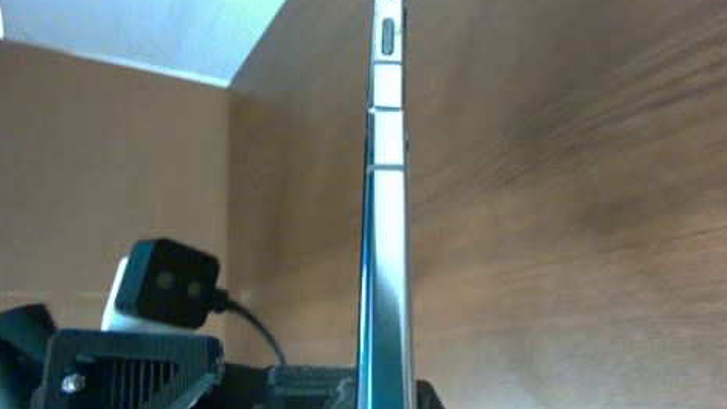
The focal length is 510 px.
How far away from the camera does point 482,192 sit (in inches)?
14.81

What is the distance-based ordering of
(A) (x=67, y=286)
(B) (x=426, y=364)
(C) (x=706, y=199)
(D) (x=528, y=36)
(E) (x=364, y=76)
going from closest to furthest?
(C) (x=706, y=199) < (D) (x=528, y=36) < (B) (x=426, y=364) < (E) (x=364, y=76) < (A) (x=67, y=286)

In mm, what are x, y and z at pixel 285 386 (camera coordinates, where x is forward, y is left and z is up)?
(269, 42, -97)

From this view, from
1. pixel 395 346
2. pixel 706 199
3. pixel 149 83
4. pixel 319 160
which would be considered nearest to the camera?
pixel 395 346

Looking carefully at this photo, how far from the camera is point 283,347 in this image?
0.66m

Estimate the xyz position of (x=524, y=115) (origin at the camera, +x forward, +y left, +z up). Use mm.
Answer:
(350, -113, 62)

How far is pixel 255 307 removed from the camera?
29.98 inches

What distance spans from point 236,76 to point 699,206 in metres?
0.87

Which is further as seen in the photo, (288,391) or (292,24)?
(292,24)

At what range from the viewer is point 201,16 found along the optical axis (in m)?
0.82

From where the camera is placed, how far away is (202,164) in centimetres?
94.7

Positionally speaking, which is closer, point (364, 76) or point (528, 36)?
point (528, 36)

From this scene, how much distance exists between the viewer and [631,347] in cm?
26.3

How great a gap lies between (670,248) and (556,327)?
0.283ft

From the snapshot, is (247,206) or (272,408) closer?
(272,408)

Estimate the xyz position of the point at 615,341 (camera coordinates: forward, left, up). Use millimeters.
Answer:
(272, -142, -77)

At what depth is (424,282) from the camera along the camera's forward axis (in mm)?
424

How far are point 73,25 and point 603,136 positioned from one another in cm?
84.2

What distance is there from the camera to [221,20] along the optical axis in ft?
2.72

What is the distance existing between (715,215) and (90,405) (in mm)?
287

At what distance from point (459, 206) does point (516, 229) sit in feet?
0.21

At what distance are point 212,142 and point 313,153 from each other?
392mm

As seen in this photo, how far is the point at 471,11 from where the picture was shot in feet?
1.35
